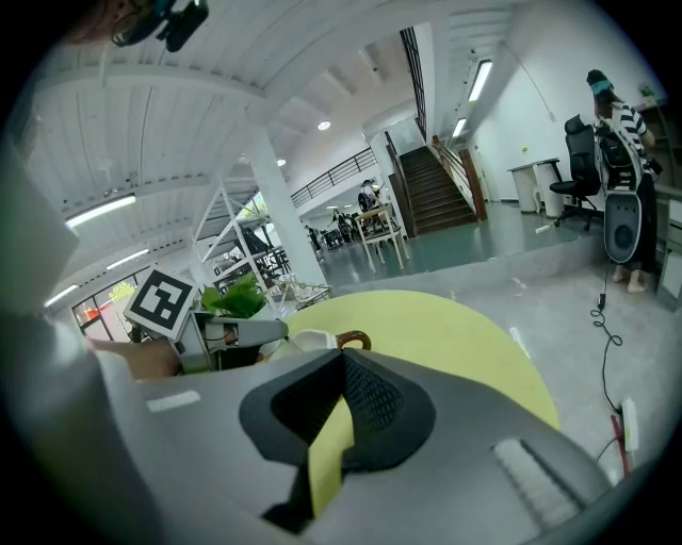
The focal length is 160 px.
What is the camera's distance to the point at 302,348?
201 mm

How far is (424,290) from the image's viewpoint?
1.463 meters

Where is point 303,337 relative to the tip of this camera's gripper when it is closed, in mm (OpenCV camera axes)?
(-49, 41, 103)

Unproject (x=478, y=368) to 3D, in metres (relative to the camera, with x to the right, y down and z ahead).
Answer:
(0.140, 0.102, 0.121)

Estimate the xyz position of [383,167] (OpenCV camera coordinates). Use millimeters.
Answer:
(766, -1992, 2761)

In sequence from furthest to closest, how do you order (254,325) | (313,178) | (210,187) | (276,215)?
1. (313,178)
2. (210,187)
3. (276,215)
4. (254,325)

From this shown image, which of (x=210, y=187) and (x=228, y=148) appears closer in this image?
(x=228, y=148)

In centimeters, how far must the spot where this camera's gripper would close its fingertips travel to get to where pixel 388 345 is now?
14.6

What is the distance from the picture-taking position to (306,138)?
240.41 inches

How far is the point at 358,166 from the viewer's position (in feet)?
19.617

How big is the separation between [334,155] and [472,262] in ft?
23.689

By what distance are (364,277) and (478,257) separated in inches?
47.27

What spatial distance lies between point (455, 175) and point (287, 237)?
3983mm

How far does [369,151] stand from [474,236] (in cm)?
593.7

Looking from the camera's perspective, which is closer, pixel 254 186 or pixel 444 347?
pixel 444 347

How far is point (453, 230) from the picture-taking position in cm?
224.7

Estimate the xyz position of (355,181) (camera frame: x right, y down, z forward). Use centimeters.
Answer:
(49.0, -367.8, 614.4)

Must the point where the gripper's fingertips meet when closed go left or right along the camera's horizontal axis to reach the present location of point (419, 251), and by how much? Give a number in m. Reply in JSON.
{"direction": "right", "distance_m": 0.986}

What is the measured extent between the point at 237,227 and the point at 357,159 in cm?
639.8

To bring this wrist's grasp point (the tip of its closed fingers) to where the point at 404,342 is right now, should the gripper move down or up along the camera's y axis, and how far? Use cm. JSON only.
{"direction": "down", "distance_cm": 5.1}

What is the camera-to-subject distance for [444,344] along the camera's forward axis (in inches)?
6.82

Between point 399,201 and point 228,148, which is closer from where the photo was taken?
point 228,148

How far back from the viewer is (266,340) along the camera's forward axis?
167 millimetres

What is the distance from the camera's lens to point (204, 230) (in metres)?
2.041

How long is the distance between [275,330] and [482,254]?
67.91 inches

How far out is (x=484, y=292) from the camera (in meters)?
1.168

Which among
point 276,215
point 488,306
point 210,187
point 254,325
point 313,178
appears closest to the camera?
point 254,325
